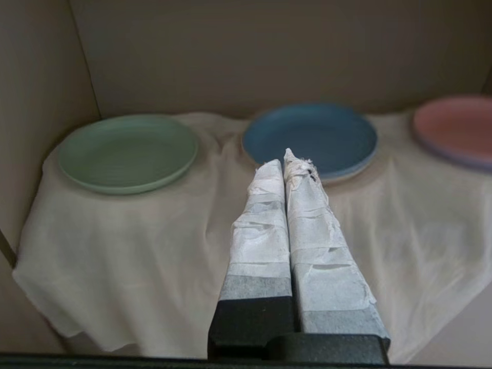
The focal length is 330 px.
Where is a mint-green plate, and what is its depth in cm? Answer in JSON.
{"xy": [127, 151], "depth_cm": 52.0}
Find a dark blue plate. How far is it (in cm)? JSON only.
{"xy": [310, 139], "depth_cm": 51.8}
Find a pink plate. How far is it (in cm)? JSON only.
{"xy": [490, 129], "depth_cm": 54.3}
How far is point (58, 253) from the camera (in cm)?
42.9
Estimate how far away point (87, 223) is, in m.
0.422
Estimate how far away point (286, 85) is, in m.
0.681
